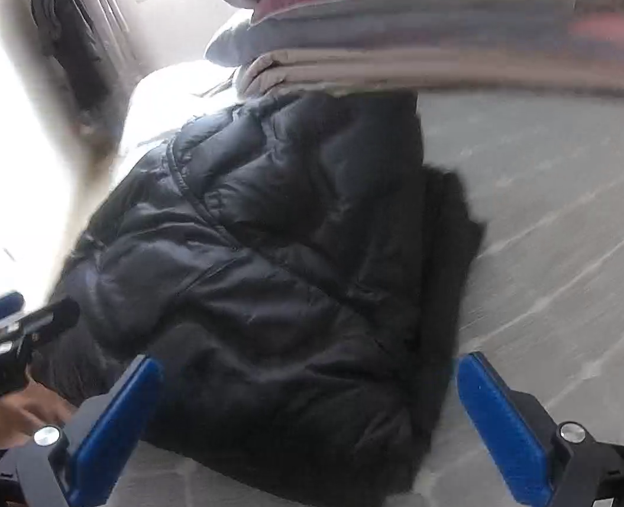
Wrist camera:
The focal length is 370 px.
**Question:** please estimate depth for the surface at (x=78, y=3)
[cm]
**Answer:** 128.6

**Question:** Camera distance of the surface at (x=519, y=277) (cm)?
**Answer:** 26.3

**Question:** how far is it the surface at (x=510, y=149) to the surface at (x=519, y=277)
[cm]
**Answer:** 20.7

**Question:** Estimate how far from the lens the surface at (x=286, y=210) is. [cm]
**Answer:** 21.0

